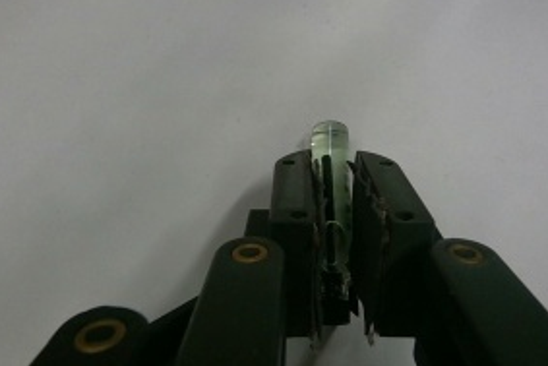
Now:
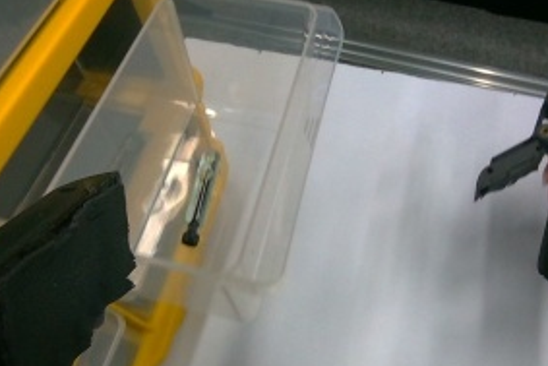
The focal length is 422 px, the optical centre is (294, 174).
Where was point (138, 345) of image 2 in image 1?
out of view
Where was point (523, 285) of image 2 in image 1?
out of view
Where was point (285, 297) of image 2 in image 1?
out of view
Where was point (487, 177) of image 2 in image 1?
moved
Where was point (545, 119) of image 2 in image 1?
moved
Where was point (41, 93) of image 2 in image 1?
out of view
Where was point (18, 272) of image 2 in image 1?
on the gripper
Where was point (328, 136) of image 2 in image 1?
out of view
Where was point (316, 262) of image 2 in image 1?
out of view
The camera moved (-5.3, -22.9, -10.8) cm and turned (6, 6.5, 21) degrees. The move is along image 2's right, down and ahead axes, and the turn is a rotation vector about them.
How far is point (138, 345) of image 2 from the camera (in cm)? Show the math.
Match in image 1: out of view, so can't triangulate
Estimated depth ≈ 26.6 cm
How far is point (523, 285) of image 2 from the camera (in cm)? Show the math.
Match in image 1: out of view, so can't triangulate
Estimated depth ≈ 31.0 cm
